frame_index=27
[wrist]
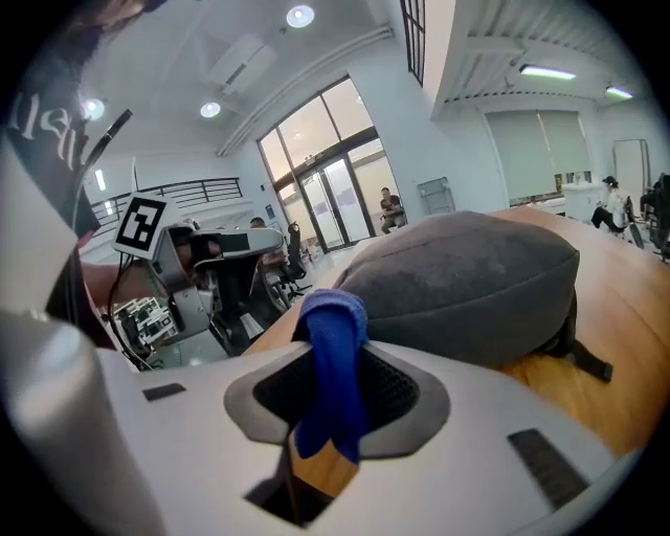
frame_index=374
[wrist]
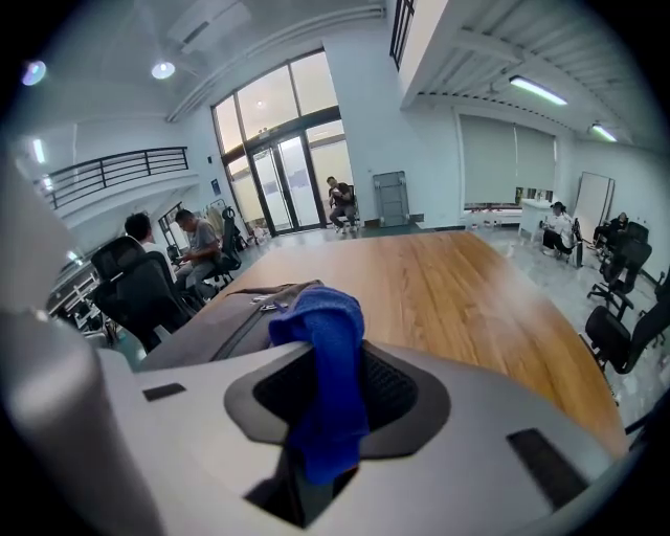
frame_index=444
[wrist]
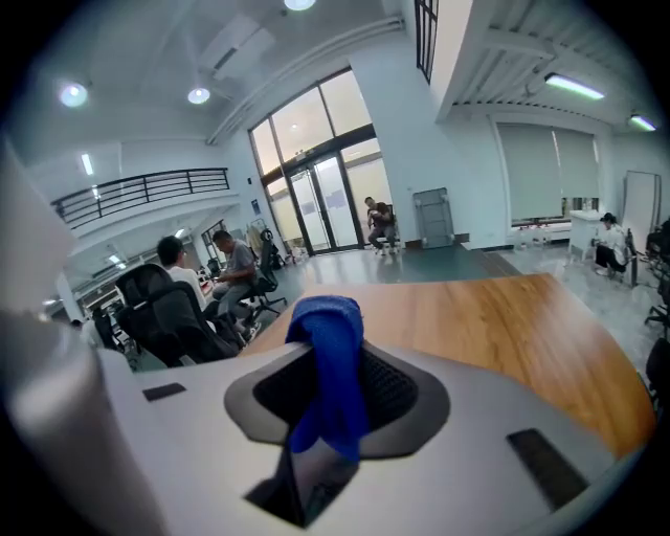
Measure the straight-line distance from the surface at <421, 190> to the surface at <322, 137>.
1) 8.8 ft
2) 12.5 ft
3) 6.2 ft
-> 1
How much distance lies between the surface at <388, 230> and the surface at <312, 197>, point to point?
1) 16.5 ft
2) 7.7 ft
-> 2
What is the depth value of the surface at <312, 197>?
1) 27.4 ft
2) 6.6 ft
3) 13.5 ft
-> 3
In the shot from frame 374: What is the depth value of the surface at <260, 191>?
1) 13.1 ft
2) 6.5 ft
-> 1
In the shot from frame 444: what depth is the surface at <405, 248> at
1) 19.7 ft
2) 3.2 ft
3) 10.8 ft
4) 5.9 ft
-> 3
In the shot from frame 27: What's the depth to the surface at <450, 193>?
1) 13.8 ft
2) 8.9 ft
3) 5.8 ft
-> 2
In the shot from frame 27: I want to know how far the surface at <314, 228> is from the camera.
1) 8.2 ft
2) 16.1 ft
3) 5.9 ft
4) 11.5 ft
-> 2
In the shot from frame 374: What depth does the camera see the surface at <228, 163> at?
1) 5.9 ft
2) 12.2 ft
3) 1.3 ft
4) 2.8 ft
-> 2
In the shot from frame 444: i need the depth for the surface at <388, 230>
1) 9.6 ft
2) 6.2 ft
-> 1
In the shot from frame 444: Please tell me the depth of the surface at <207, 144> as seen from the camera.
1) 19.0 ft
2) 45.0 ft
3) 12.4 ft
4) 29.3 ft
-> 3
